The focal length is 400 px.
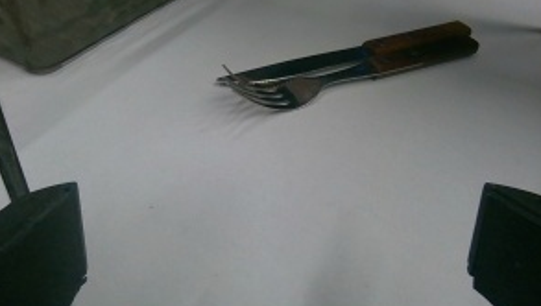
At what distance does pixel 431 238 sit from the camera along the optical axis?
0.174 metres

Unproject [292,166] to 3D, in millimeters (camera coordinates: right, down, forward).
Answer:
(10, 7, 190)

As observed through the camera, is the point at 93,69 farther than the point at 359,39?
No

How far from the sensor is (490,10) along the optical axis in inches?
14.61

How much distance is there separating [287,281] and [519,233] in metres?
0.088

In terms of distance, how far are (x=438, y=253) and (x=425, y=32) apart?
0.178 meters

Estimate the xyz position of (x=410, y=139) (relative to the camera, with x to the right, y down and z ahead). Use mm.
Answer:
(74, -7, 220)

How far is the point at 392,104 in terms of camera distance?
240mm

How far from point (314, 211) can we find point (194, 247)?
0.178 feet

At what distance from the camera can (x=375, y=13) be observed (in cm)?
32.7

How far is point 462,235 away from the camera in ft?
0.587

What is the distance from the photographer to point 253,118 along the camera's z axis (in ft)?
0.688

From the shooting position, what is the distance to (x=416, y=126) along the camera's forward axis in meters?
0.229

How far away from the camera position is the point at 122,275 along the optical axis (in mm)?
136

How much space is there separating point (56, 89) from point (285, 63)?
0.421ft

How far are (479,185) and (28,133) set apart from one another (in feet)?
0.709

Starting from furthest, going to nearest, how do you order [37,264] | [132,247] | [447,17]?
[447,17] → [132,247] → [37,264]

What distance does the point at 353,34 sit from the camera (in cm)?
29.5

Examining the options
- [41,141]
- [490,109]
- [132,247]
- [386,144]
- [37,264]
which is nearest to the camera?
[37,264]

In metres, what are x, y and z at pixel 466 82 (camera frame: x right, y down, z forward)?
(0.127, -0.046, 0.273)

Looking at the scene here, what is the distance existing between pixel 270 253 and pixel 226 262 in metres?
0.018

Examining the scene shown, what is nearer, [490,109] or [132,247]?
[132,247]

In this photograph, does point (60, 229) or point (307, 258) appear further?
point (307, 258)
